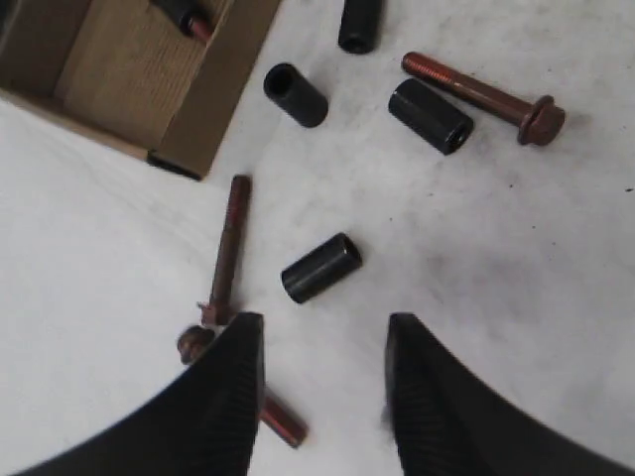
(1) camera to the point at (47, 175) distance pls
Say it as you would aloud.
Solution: thirty-two centimetres
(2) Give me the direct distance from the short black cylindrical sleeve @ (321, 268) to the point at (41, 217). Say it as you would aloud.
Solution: twenty-one centimetres
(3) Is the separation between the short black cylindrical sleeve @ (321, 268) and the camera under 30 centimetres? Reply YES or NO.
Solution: YES
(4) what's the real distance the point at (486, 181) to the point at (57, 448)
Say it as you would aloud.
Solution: twenty-seven centimetres
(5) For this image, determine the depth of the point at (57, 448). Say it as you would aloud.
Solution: twenty-eight centimetres
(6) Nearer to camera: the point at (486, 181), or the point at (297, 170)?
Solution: the point at (486, 181)
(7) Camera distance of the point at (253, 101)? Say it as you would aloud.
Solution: twenty-six centimetres
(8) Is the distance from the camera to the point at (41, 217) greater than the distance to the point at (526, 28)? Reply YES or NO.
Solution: YES
